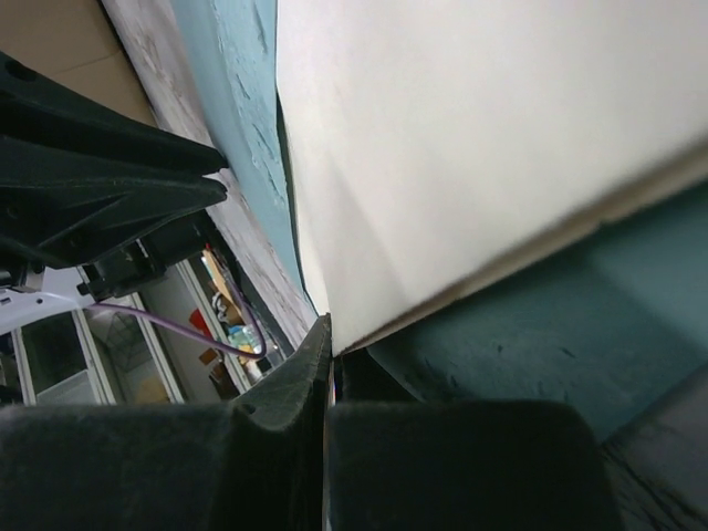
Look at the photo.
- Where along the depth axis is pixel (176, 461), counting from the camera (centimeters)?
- 3 centimeters
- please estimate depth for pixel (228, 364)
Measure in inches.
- 101 inches
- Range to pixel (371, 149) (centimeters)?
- 7 centimeters
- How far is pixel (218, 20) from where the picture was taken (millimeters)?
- 111 millimeters
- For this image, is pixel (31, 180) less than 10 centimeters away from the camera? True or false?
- False
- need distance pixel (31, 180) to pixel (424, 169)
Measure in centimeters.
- 16 centimeters
